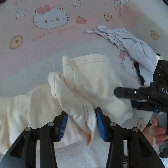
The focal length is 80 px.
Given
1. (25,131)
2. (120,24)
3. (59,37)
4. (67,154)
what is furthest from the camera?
(120,24)

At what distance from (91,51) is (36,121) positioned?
269 millimetres

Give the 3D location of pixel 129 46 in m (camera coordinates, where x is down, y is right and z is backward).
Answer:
(-0.174, 0.213, -0.296)

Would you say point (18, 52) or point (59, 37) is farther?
point (59, 37)

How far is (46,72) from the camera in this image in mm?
206

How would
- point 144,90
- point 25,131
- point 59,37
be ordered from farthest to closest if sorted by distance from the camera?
point 59,37 > point 144,90 > point 25,131

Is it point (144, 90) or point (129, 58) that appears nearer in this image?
point (144, 90)

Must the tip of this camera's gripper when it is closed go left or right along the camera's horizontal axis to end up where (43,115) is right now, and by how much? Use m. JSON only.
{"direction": "left", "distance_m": 0.066}

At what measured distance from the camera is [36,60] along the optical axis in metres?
0.213

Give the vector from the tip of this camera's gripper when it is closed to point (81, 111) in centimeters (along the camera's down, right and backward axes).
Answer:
(-0.4, 0.0, 2.7)

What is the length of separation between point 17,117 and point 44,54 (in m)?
0.202

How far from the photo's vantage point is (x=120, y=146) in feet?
0.146

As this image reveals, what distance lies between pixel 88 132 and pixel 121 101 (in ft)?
0.264

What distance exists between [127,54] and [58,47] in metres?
0.300

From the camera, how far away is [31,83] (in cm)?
18.4

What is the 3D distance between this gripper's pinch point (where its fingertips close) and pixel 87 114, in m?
0.028

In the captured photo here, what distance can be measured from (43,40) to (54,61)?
106 millimetres

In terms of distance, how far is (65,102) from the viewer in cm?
9.8

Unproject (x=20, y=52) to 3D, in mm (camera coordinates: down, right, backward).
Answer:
(-117, -223, -199)

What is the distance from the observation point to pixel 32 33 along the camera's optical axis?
0.216m

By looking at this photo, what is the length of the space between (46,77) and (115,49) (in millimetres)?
292

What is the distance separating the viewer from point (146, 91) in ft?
0.315

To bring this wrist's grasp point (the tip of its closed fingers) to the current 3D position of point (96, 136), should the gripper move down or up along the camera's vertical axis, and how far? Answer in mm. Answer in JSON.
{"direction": "down", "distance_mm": 39}

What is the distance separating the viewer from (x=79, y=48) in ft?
0.867

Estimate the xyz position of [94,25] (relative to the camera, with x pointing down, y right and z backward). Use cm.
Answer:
(-32.1, 6.1, -34.4)

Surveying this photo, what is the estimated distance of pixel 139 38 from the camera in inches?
15.52

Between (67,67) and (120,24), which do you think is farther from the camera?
(120,24)
